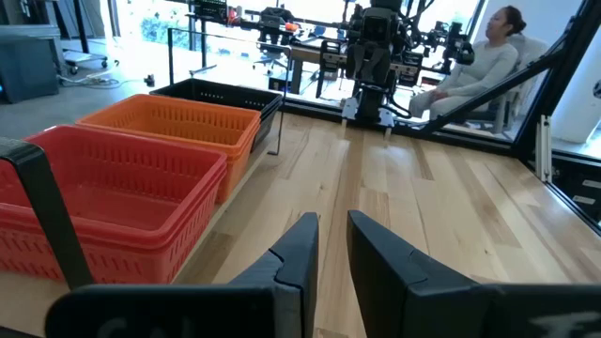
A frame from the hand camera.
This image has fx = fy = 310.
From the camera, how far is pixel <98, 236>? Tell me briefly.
Estimated at 0.169 metres.
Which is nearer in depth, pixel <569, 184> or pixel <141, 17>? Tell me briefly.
That's pixel <569, 184>.
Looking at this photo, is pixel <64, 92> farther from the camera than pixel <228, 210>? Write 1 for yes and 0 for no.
1
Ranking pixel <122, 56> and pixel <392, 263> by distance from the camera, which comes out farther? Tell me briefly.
Pixel <122, 56> is deeper.
